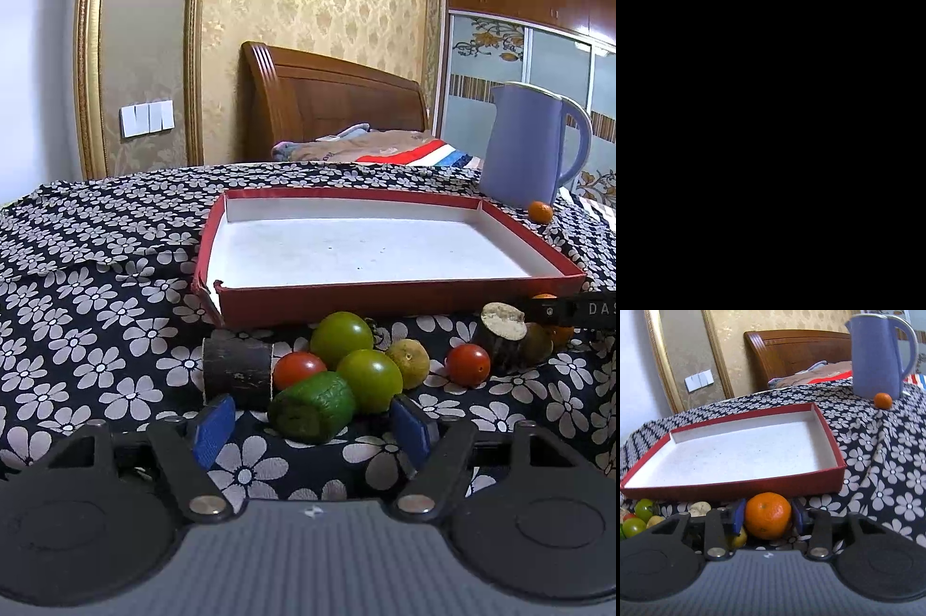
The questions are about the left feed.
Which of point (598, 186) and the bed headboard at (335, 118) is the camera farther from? point (598, 186)
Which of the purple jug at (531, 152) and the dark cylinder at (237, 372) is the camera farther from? the purple jug
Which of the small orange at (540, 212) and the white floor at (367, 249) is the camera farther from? the small orange
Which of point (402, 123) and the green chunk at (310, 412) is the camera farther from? point (402, 123)
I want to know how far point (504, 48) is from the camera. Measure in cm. 236.5 cm
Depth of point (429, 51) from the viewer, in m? 2.228 m
